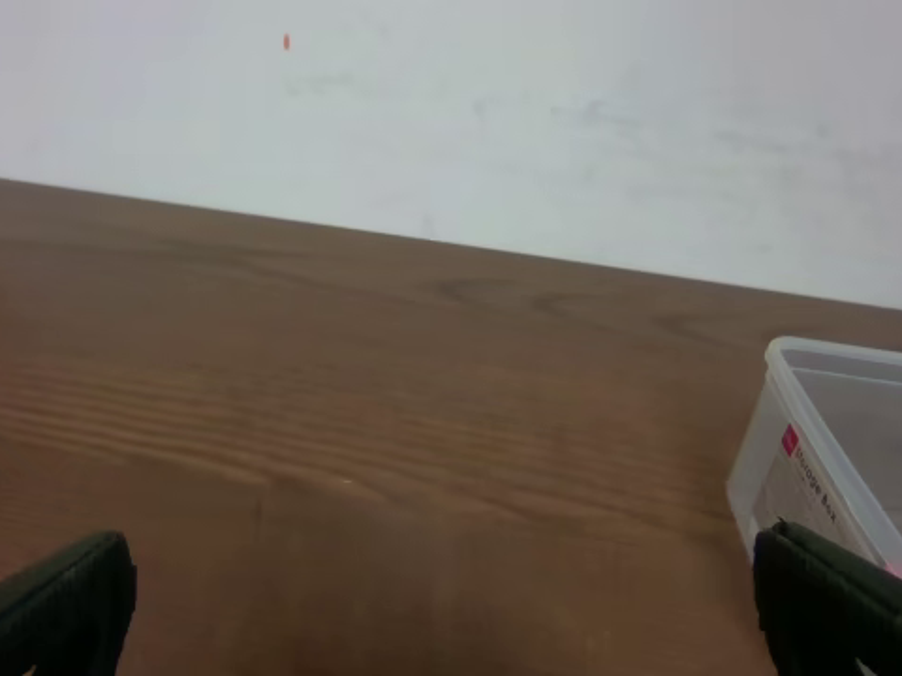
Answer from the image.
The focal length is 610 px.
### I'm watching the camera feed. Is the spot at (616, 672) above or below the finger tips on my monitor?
Below

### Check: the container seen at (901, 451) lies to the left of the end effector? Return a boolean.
False

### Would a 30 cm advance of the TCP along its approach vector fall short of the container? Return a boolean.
False

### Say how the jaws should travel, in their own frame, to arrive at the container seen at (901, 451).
25.4 cm to the right, 14.1 cm down and 21.7 cm forward

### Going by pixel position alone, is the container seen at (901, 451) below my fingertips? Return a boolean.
False

